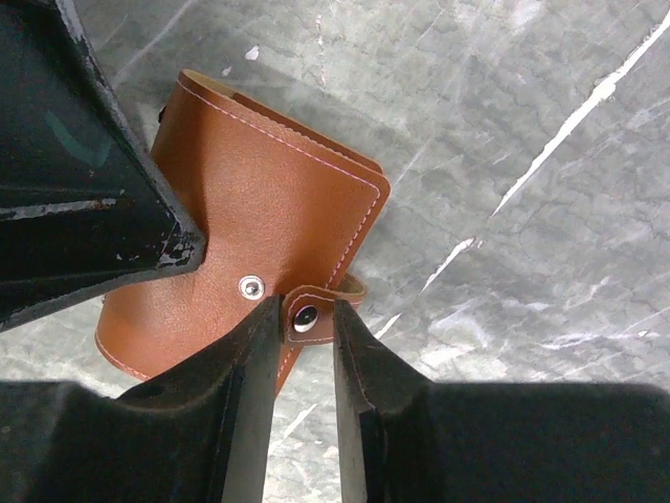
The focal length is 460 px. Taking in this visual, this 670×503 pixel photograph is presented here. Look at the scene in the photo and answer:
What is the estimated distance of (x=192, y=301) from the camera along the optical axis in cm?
15.2

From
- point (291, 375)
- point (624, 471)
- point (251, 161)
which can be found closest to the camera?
point (624, 471)

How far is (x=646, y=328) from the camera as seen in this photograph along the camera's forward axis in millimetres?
185

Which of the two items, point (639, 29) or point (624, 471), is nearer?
point (624, 471)

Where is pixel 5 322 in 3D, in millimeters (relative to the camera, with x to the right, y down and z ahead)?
(-66, 14, 88)

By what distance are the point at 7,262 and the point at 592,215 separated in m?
0.180

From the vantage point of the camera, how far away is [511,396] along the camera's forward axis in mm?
33

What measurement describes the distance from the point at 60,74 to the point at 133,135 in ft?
0.064

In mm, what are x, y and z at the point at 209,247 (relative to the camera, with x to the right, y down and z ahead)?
(-41, -1, 146)

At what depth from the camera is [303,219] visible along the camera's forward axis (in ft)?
0.458

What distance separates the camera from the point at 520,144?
0.518ft

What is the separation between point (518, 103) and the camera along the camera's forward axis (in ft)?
0.501

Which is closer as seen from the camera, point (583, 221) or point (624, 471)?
point (624, 471)

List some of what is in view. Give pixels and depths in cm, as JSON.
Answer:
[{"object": "snap stud", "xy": [249, 285], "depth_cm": 14.9}]

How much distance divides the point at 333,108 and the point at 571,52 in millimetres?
78

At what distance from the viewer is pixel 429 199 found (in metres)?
0.166

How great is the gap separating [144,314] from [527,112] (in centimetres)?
14.7

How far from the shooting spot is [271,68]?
14.9cm
